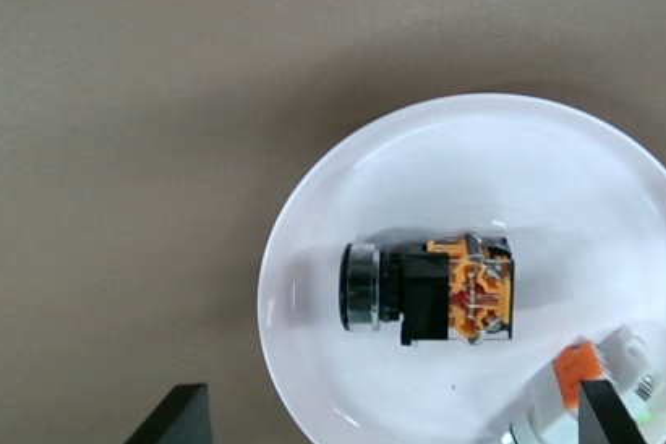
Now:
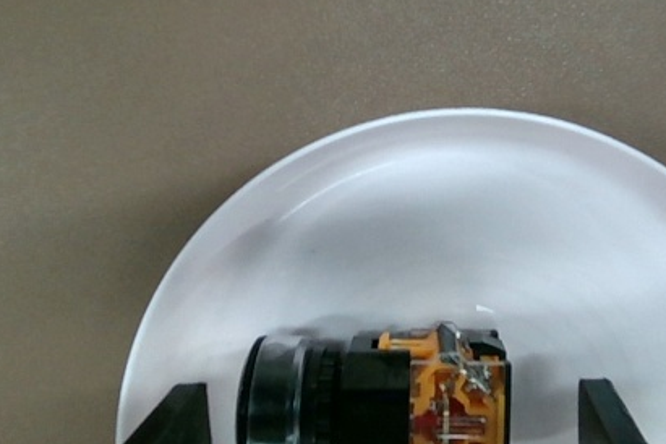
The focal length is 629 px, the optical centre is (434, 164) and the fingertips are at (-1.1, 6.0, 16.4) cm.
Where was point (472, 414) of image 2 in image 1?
[489, 292]
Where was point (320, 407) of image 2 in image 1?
[391, 289]
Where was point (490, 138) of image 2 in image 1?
[501, 109]
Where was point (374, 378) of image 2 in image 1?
[426, 270]
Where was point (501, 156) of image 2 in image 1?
[509, 120]
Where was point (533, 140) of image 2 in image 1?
[532, 110]
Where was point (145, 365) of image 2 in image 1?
[273, 258]
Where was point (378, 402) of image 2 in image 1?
[428, 285]
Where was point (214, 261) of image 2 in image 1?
[313, 195]
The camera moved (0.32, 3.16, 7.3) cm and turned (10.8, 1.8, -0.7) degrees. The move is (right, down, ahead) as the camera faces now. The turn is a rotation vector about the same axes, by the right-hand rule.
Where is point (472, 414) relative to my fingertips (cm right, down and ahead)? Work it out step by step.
Match in image 1: (489, 292)
Lens distortion: small
With the camera's turn undone = (489, 292) rotated by (-10.8, -1.8, 0.7) degrees = (469, 422)
Shift in y = 422 - 414 = 8 px, too small to triangulate
Estimated depth: about 15.4 cm
Right of the camera = (x - centre x) * depth / focal length = (472 - 434) * 15.4 / 629 = 0.9 cm
Down from the camera = (y - centre y) * depth / focal length = (414 - 164) * 15.4 / 629 = 6.1 cm
From the fingertips = (right, down, depth) - fingertips = (0.9, 6.1, 15.4) - (-1.1, 6.0, 16.4) = (2.0, 0.1, -1.0) cm
Would the fingertips close on that exact spot? maybe
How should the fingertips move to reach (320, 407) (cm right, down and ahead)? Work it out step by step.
Match in image 1: (391, 289)
Lens distortion: small
With the camera's turn undone = (391, 289) rotated by (-10.8, -1.8, 0.7) degrees = (366, 418)
Shift in x = 366 - 320 = 46 px
Pixels from centre = 366 - 434 = -68 px
Depth = (focal length * move right - pixels from centre * move ahead) / shift = (629 * 0.32 - (-68) * 7.3) / 46 = (201.28 - (-496.4)) / 46 = 697.68 / 46 = 15.2 cm
Right of the camera = (x - centre x) * depth / focal length = (320 - 434) * 15.2 / 629 = -2.8 cm
Down from the camera = (y - centre y) * depth / focal length = (407 - 164) * 15.2 / 629 = 5.9 cm
From the fingertips = (right, down, depth) - fingertips = (-2.8, 5.9, 15.2) - (-1.1, 6.0, 16.4) = (-1.7, -0.1, -1.2) cm
Would the fingertips close on that exact spot? yes
